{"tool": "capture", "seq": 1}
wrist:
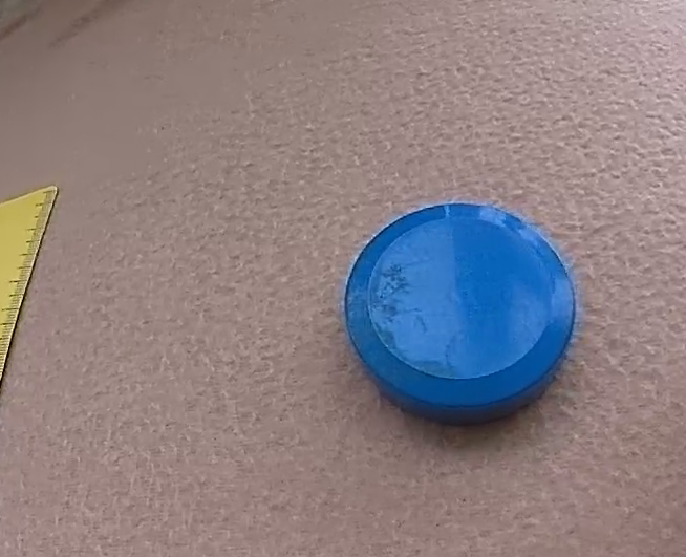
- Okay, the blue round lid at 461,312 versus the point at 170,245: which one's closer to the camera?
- The blue round lid at 461,312.
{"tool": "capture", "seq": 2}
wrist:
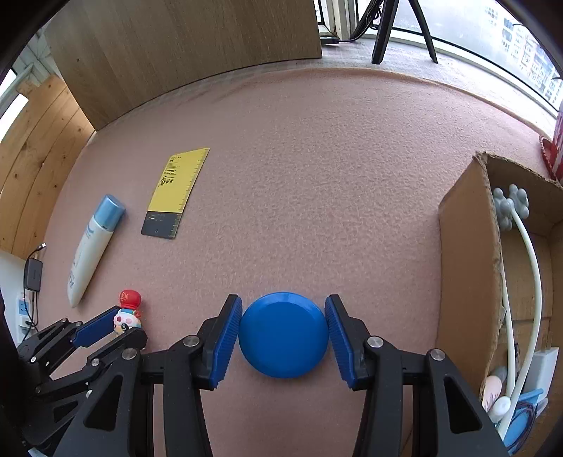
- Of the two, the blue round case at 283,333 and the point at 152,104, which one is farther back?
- The point at 152,104.
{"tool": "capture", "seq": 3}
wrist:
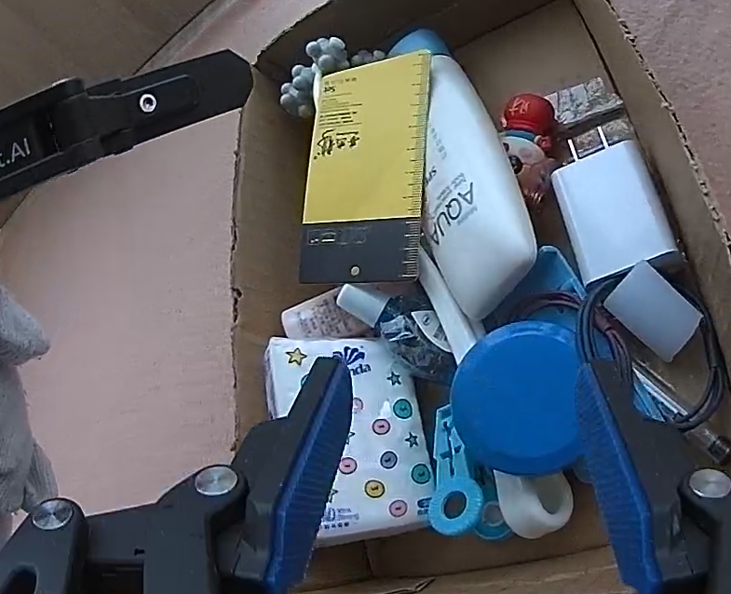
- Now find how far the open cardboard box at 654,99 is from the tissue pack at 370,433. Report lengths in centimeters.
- Approx. 14.2 cm.
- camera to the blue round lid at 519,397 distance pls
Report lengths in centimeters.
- Approx. 16.4 cm.
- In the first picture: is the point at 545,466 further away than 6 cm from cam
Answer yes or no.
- Yes.
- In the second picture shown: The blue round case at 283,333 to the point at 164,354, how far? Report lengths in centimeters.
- Approx. 5.6 cm.
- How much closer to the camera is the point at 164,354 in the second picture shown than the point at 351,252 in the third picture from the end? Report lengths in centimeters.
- 9.0 cm.
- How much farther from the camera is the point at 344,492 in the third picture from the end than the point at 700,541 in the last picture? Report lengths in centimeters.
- 6.3 cm.
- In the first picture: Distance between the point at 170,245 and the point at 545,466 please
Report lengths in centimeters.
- Approx. 11.1 cm.
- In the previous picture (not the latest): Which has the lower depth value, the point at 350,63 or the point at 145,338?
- The point at 145,338.
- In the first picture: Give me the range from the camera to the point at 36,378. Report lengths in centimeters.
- Approx. 16.2 cm.
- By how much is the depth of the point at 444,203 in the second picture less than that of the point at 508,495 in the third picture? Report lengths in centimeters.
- 5.1 cm.
